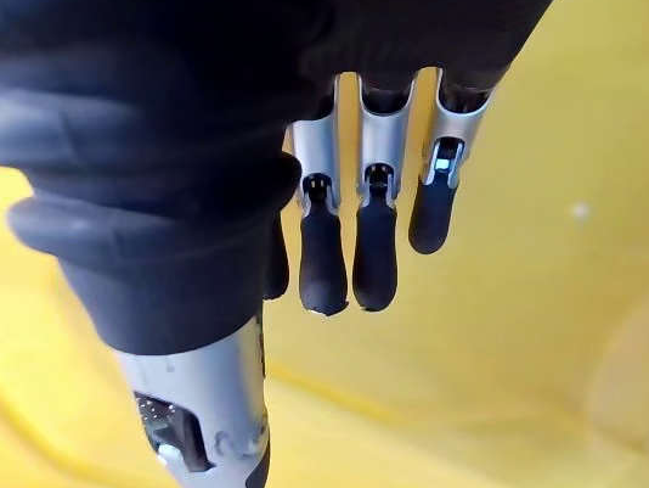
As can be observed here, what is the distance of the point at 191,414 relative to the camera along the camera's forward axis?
0.061m

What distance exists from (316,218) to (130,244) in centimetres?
8.2

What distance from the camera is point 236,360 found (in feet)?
0.201

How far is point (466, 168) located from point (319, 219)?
0.060 metres

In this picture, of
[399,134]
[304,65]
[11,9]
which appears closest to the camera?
[11,9]

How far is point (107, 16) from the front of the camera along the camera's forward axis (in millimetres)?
35

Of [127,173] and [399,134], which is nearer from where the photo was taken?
[127,173]

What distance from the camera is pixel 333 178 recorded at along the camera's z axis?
0.415 feet

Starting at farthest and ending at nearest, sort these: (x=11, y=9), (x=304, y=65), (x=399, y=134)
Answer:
(x=399, y=134) > (x=304, y=65) > (x=11, y=9)

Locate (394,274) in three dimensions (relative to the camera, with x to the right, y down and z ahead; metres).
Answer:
(0.025, 0.011, 0.131)

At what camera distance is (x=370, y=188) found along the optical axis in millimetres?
129

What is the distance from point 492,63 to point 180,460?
9.4 cm

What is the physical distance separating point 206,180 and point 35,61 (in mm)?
21

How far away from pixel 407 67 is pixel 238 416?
0.071m

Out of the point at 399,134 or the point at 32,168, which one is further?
the point at 399,134

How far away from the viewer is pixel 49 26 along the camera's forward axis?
0.035m

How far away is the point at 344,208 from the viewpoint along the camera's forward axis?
0.447 ft

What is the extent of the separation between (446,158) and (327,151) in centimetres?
4.0

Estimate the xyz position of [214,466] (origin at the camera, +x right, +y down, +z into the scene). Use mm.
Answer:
(-20, 40, 66)

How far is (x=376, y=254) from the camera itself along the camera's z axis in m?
0.129

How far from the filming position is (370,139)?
12.3 centimetres

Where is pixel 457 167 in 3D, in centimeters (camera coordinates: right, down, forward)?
(4.5, -2.6, 12.6)
